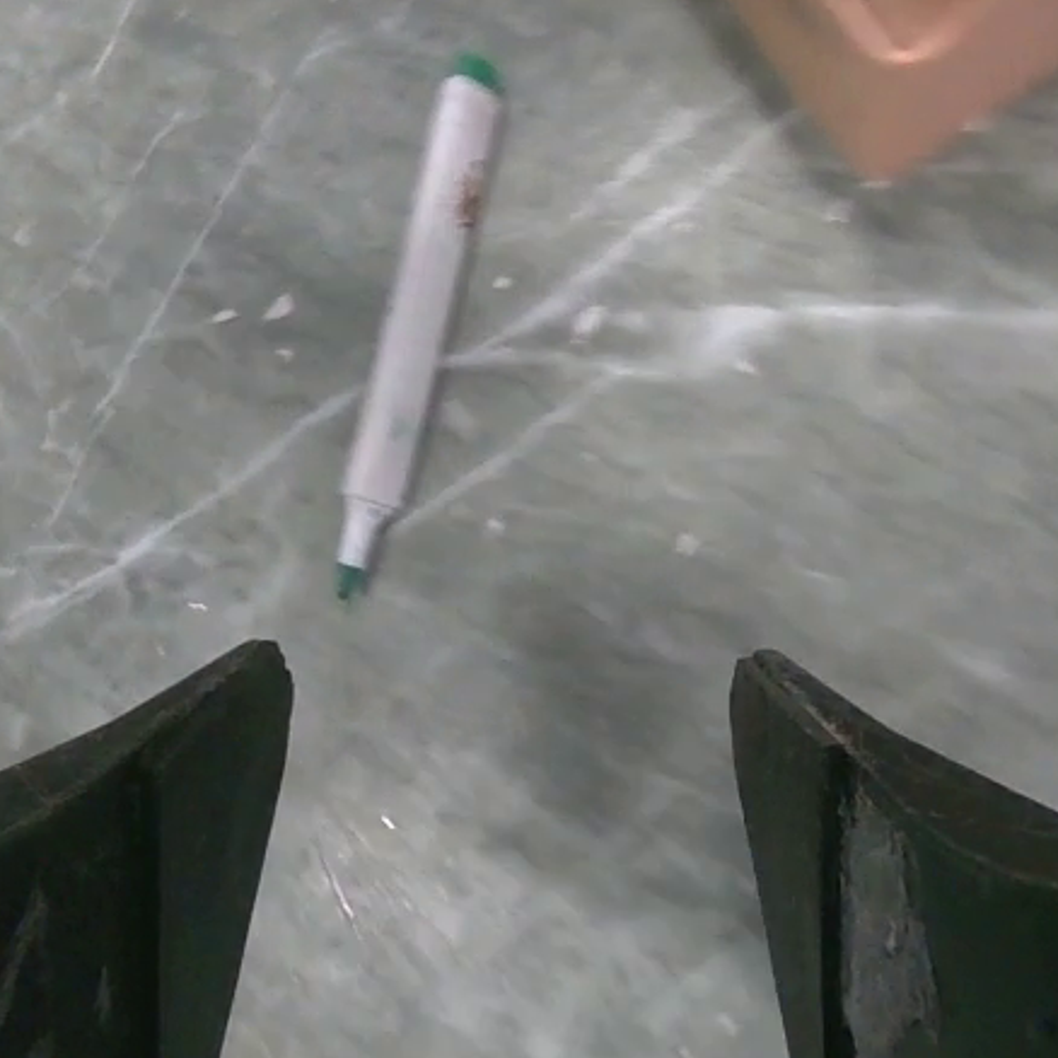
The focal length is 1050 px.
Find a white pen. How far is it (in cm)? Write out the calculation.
Location: (469, 95)
Edge pixels: (351, 594), (482, 59)
Span in the image = sqrt((482 - 351)^2 + (594 - 59)^2) = 551 px
True span ≈ 11.3 cm
Distance = focal length * true span / span in the image = 1050 * 11.3 / 551 = 21.5 cm
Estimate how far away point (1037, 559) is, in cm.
18.8
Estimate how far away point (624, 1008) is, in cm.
19.4
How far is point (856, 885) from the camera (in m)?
0.088
